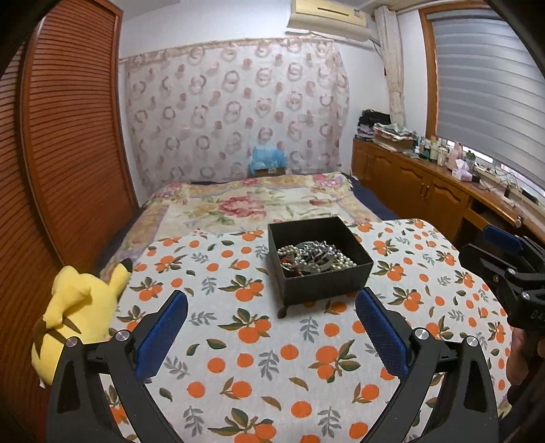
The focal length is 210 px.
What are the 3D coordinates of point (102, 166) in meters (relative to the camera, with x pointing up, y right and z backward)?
(0.335, -0.871, -0.774)

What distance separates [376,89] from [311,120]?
930 millimetres

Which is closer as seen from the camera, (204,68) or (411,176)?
(411,176)

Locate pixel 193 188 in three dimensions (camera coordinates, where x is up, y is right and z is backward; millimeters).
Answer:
(300, -546, -1369)

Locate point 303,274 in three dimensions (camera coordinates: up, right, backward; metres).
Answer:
(-0.065, 0.049, -0.319)

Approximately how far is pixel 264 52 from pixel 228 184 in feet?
4.689

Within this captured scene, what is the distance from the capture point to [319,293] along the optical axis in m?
0.274

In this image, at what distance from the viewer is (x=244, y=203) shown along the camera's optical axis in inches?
47.93

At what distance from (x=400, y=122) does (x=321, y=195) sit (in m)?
1.387

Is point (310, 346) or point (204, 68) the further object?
point (204, 68)

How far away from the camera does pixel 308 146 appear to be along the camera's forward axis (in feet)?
6.769

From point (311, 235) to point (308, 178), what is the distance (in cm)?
121.0

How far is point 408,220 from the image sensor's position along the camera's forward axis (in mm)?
456

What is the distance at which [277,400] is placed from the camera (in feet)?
0.559

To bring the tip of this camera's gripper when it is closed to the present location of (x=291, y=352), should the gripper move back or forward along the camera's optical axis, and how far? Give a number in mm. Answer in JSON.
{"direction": "forward", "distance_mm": 90}

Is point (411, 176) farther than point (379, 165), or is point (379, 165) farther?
point (379, 165)

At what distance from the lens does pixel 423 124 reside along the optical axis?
4.696ft

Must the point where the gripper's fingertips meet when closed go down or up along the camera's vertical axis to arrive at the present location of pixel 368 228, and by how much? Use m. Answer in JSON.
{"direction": "up", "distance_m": 0.042}

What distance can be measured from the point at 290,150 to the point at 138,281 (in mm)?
2055

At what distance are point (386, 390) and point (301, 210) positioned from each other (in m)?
0.998

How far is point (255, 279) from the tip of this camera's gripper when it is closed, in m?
0.197

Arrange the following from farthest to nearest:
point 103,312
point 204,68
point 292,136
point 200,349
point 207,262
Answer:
point 292,136
point 204,68
point 103,312
point 207,262
point 200,349

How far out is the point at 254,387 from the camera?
0.184 meters

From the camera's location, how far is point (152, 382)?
0.173 metres

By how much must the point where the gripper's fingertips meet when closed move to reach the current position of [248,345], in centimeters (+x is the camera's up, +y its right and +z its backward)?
(-10.4, -2.9, -9.9)

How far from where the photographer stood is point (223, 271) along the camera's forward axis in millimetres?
340

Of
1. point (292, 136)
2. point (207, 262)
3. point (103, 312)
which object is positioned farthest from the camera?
point (292, 136)
